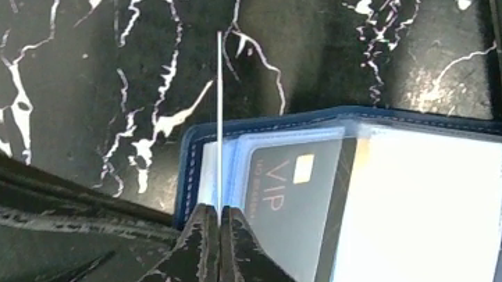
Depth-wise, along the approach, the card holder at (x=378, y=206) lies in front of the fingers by 0.05m.
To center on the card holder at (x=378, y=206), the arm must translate right.
